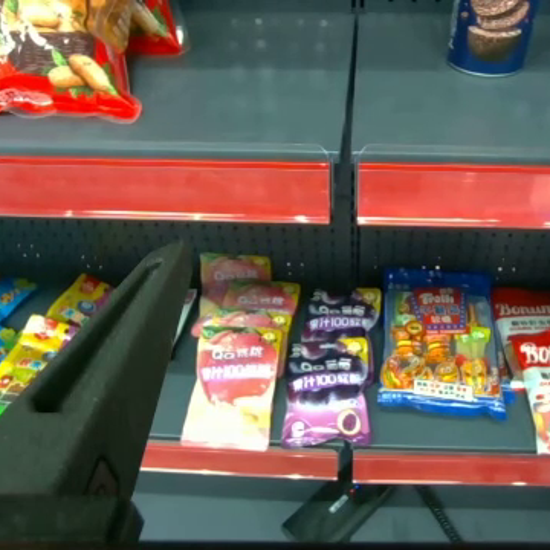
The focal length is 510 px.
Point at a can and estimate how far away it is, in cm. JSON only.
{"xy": [488, 52], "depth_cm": 40.3}
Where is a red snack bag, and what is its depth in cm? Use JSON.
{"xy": [11, 55], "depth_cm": 35.4}
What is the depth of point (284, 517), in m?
0.90
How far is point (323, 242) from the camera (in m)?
0.76
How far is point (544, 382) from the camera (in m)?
0.64
